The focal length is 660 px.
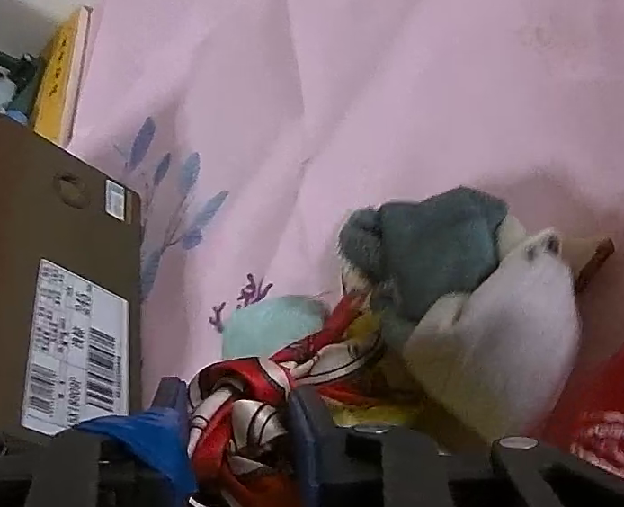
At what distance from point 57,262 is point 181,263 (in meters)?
0.069

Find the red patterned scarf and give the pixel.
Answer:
(246, 420)

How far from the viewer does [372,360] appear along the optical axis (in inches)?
7.17

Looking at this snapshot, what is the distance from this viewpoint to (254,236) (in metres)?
0.331

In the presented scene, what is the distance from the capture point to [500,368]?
14.6cm

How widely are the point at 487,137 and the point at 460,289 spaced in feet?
0.330

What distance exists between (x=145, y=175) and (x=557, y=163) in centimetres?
29.3

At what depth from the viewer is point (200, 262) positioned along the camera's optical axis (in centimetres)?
35.6

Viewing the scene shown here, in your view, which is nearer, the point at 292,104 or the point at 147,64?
the point at 292,104

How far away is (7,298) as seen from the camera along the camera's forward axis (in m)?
0.302

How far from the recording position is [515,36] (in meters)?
0.264

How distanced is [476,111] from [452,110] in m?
0.012

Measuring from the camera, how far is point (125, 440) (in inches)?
3.87

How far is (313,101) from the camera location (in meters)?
0.339

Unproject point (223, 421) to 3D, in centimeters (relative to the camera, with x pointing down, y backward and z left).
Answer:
(3.6, -13.9, 1.8)

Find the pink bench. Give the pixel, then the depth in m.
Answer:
(560,26), 0.249 m

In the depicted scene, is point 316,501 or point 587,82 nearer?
point 316,501

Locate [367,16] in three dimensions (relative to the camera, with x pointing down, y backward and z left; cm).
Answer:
(-12.4, -33.8, -3.1)

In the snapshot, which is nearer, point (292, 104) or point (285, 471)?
point (285, 471)
